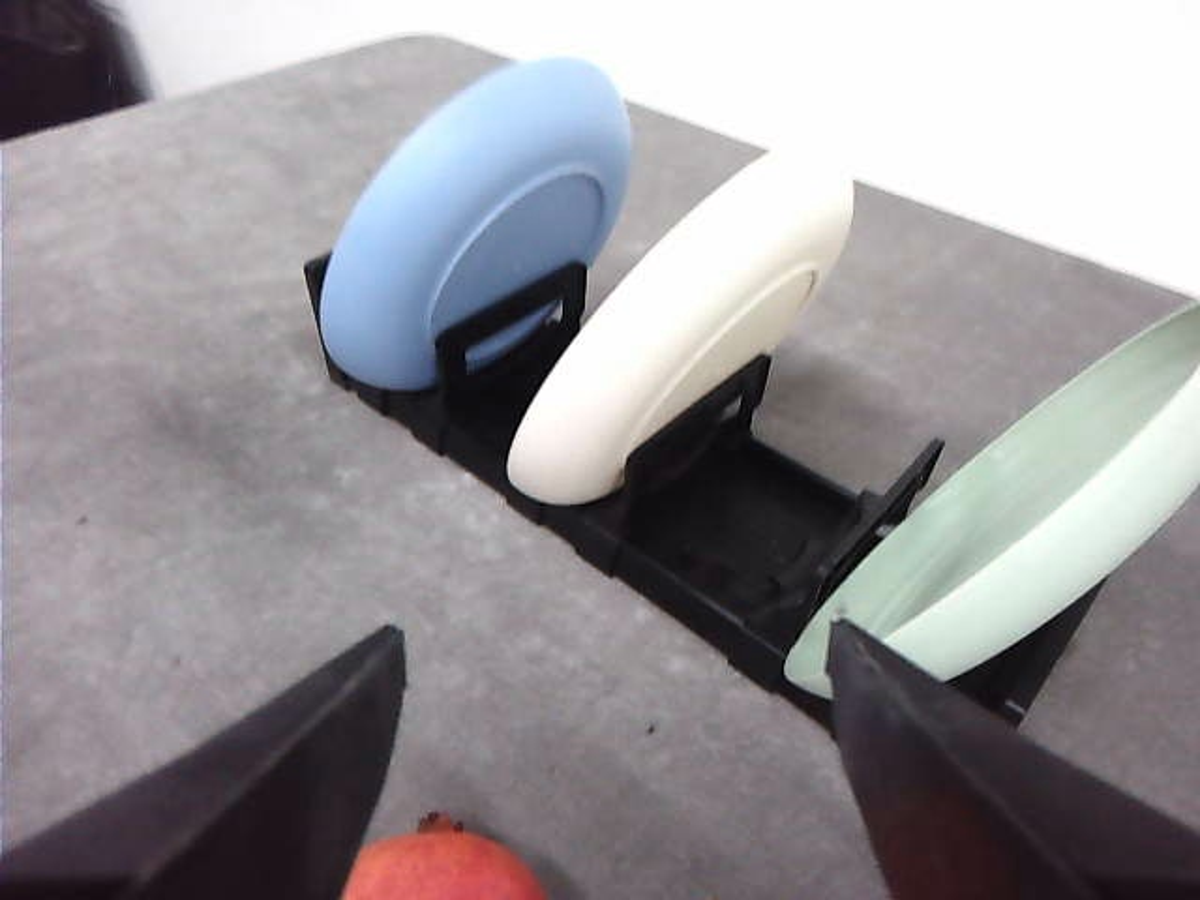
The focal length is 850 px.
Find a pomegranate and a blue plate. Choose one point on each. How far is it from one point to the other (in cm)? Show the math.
Pomegranate: at (443, 861), depth ≈ 24.5 cm
Blue plate: at (501, 192), depth ≈ 36.3 cm
Difference across the image ≈ 22.8 cm
Depth difference = 36.3 - 24.5 = 11.8 cm
Straight-line distance = √(difference across the image² + depth difference²) = √(22.8² + 11.8²) = 25.7 cm
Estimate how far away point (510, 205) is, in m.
0.375
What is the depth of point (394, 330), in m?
0.396
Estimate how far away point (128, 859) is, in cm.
6.9
